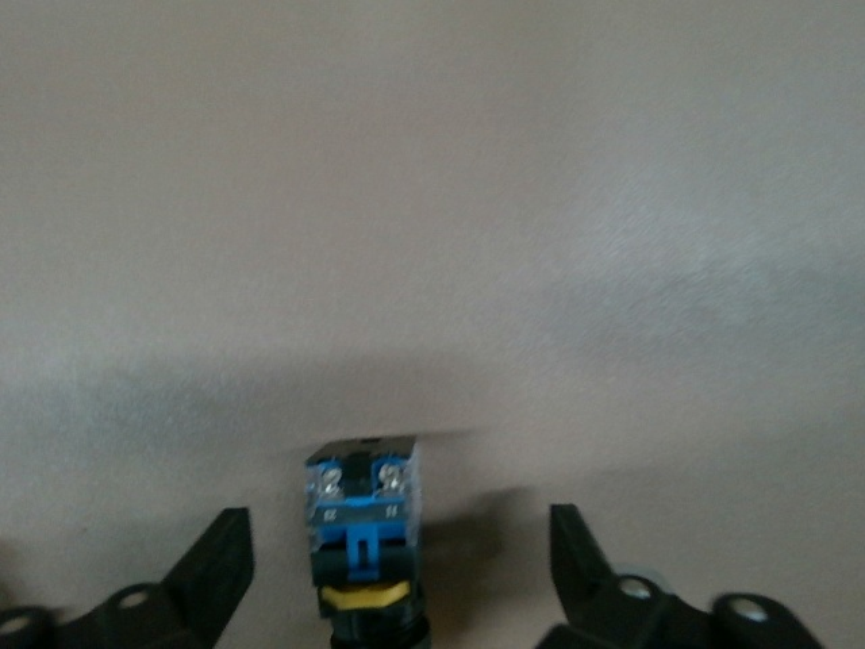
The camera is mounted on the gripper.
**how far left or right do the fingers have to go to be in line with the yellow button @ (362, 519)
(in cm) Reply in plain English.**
The TCP must translate sideways to align with the yellow button @ (362, 519), by 0.9 cm left.

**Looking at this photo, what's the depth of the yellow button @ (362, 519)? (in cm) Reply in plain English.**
Measured from the camera, the yellow button @ (362, 519) is 14.3 cm away.

